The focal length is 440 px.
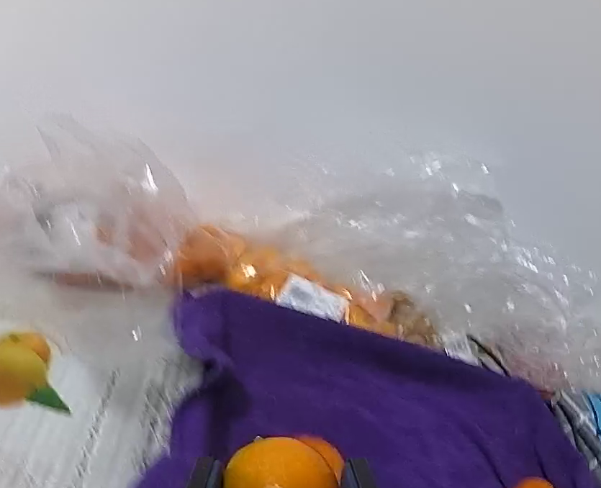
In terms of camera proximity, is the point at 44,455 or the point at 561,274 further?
the point at 561,274

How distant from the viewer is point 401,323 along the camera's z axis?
42.1 cm

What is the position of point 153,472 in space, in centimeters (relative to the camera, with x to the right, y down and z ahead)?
(-5.9, 8.8, 15.2)

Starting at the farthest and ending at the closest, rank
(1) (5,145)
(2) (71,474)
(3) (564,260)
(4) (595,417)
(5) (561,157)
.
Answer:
(3) (564,260) > (5) (561,157) > (1) (5,145) > (4) (595,417) > (2) (71,474)

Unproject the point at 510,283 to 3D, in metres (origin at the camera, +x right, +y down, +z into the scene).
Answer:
(0.255, 0.037, 0.497)

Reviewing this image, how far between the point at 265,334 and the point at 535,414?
0.894ft

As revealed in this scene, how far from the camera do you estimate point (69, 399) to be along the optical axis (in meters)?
0.221

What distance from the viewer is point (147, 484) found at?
0.148 meters

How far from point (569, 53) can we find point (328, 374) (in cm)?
48.2

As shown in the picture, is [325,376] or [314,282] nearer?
[325,376]

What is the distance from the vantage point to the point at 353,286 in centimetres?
42.5

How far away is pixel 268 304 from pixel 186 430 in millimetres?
152

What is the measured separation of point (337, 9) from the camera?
1.359 ft

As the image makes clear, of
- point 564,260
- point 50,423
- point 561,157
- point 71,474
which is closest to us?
point 71,474

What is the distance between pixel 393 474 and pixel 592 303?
49.3 cm

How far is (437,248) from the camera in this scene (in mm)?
470

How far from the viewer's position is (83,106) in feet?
1.361

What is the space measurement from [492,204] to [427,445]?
12.28 inches

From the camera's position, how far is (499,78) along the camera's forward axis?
0.451 meters

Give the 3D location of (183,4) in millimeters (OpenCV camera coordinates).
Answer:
(-111, -252, 395)

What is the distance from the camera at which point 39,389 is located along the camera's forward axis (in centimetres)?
21.7

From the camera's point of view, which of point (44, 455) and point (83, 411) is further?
point (83, 411)

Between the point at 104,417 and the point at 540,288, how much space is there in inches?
20.02
